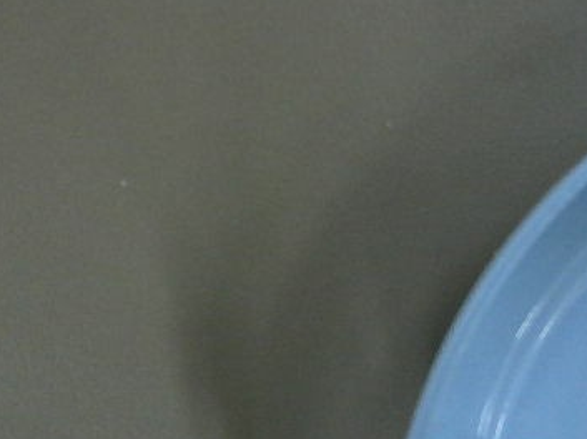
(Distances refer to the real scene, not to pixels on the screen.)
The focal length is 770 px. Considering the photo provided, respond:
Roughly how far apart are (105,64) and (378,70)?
2.04 inches

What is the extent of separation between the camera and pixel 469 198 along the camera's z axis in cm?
15.7

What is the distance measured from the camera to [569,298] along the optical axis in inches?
5.94

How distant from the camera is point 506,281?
0.487 feet

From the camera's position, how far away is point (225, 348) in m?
0.16

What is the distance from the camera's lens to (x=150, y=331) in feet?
0.51

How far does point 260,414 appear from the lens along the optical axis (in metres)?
0.16

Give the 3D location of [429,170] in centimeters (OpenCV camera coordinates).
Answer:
(2.8, -1.0, 15.6)

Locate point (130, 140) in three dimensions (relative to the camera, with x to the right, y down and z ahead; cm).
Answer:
(-3.1, -1.5, 14.9)

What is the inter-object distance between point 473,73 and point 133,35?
2.62 inches

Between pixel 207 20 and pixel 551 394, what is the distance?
0.10m

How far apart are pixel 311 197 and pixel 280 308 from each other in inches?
0.92

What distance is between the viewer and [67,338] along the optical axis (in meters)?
0.15

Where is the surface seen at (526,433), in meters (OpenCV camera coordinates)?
(0.047, 0.043, 0.153)

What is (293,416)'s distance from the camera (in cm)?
16.0

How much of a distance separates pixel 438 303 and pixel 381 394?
2.2 cm

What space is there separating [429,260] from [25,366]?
0.08 meters

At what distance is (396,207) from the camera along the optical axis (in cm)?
15.6
